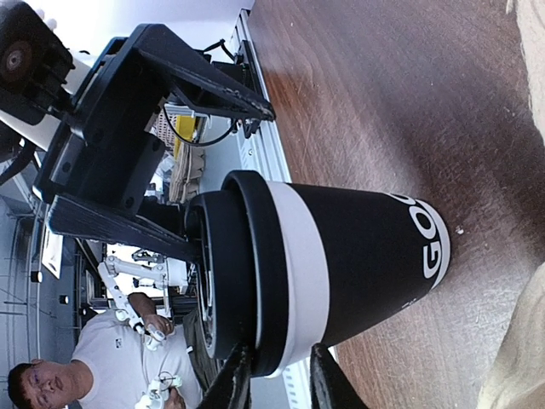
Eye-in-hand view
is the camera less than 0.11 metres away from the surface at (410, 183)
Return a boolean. false
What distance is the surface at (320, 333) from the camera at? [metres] Approximately 0.090 metres.
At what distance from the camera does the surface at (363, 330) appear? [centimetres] It's 10.9 centimetres away.
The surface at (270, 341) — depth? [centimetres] Roughly 8.2 centimetres.
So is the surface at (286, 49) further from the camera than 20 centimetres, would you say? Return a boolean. true
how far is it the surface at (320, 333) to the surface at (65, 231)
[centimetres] Roughly 11.6 centimetres in a straight line.
